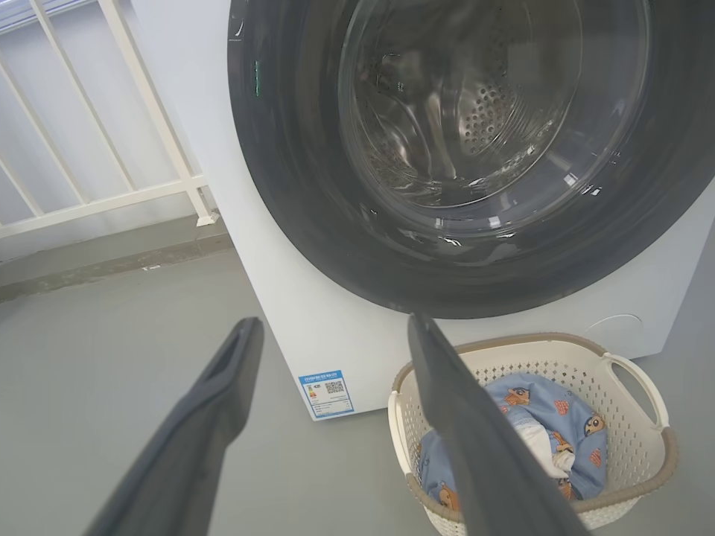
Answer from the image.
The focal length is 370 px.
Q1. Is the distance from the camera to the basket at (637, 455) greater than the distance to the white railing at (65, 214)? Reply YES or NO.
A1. NO

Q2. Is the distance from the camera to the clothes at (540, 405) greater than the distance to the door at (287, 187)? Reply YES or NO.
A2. YES

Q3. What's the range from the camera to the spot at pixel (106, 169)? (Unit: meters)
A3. 1.031 m from the camera.

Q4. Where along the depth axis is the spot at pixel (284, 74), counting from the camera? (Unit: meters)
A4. 0.302 m or so.

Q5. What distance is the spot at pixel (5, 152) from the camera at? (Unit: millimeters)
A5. Depth: 971 mm.

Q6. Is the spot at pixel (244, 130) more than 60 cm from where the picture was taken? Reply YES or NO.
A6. NO

